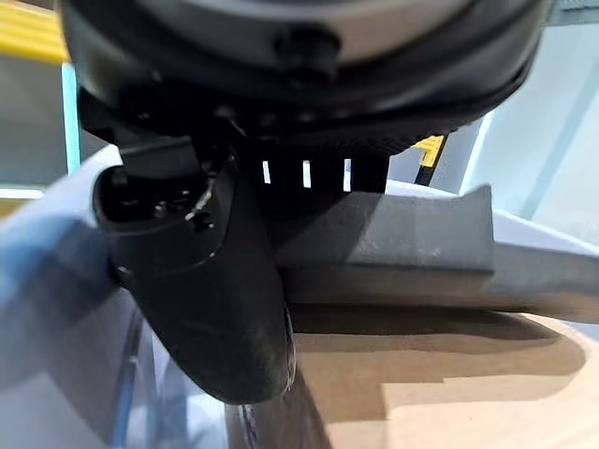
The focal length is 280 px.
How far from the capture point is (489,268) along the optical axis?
100 mm

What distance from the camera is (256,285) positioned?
7.2cm

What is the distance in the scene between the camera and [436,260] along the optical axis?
9.2cm

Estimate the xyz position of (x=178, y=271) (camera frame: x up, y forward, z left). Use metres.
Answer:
(-0.008, 0.060, 0.026)

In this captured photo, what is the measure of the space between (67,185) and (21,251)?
42mm

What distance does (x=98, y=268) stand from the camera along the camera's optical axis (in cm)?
11.4

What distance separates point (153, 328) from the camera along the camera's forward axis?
0.230 ft

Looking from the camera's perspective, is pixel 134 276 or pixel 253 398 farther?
pixel 253 398

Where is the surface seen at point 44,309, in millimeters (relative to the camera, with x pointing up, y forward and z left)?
(-23, 87, 79)

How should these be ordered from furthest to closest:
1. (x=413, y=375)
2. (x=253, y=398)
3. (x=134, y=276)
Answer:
1. (x=413, y=375)
2. (x=253, y=398)
3. (x=134, y=276)

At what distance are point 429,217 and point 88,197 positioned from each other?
0.403 feet

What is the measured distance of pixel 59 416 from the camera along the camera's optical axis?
0.123m

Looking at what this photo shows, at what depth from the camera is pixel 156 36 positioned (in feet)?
0.148

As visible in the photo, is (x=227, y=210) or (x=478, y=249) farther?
(x=478, y=249)

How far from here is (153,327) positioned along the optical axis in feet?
0.228

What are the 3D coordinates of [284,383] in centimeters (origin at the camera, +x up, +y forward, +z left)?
(-4.7, 8.9, 0.5)

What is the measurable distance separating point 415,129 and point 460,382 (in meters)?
0.118

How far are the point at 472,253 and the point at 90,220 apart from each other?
0.437 ft

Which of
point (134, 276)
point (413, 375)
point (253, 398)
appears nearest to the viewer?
point (134, 276)

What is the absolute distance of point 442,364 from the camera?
0.421 ft

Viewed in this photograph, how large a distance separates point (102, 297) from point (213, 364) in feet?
0.239
